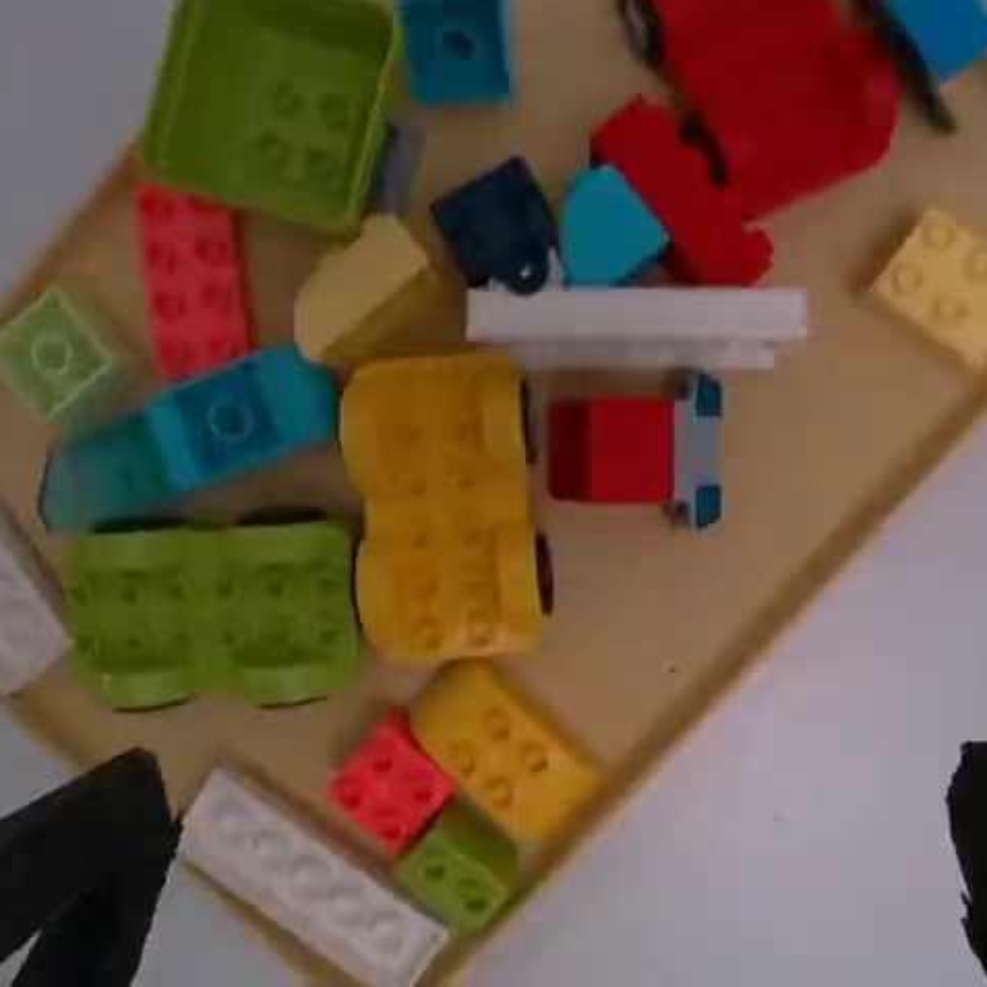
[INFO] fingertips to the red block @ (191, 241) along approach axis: 20.4 cm
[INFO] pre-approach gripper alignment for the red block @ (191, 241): left: 12.1 cm; up: 3.3 cm
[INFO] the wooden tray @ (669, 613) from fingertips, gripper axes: right: 3.7 cm; down: 8.3 cm; forward: 15.9 cm
